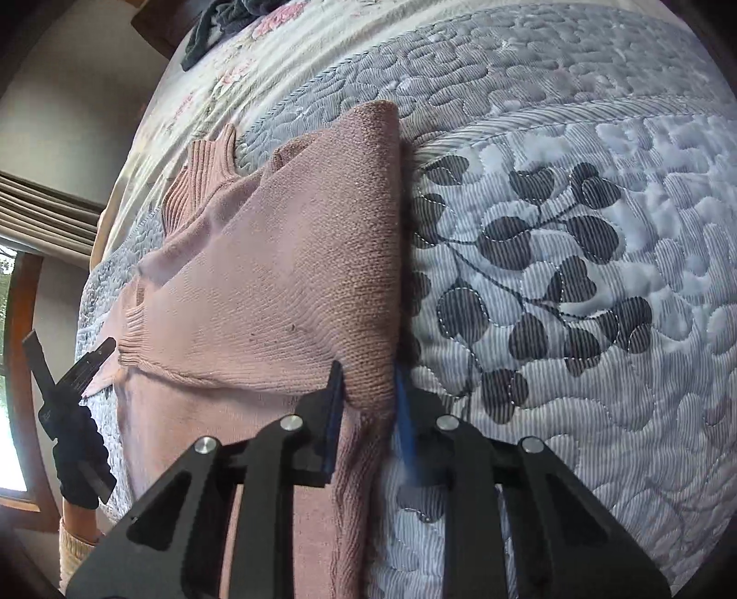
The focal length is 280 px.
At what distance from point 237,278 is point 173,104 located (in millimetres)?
777

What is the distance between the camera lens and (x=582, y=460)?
0.067 meters

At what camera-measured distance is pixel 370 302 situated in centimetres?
11.5

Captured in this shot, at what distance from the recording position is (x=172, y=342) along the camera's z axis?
237mm

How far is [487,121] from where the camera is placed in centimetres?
11.7

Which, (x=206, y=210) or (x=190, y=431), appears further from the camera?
(x=206, y=210)

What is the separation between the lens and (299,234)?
0.468ft

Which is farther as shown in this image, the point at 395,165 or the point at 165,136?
the point at 165,136

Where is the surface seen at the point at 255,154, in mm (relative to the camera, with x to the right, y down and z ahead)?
(-118, -153, 246)

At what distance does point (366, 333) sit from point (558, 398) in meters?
0.079

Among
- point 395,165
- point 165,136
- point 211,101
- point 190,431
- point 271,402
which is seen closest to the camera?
point 395,165

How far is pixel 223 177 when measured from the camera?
0.789ft

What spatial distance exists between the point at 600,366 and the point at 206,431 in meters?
0.263

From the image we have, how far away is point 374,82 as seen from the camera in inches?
6.75

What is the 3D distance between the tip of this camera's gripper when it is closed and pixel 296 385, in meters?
0.040

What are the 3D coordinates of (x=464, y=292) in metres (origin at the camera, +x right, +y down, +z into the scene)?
(0.038, -0.004, 0.110)

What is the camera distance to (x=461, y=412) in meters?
0.099

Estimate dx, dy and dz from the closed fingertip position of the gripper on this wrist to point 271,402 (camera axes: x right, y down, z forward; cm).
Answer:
(-6.0, 2.4, 2.6)

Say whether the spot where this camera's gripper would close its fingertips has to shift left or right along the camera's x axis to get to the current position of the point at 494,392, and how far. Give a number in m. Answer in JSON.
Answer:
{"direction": "right", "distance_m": 0.045}

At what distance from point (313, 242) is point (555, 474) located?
134 millimetres

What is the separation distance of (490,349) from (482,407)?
2.2 centimetres

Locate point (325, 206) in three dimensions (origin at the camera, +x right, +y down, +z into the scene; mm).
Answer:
(-22, -48, 134)

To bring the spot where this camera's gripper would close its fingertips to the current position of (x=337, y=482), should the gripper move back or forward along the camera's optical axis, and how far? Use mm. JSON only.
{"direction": "back", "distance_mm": 21}

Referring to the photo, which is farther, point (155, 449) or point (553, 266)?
point (155, 449)

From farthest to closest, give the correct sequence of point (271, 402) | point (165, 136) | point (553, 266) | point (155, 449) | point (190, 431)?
point (165, 136) > point (155, 449) > point (190, 431) > point (271, 402) > point (553, 266)

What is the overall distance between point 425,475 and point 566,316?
0.240 ft

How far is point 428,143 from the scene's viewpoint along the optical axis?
0.446ft
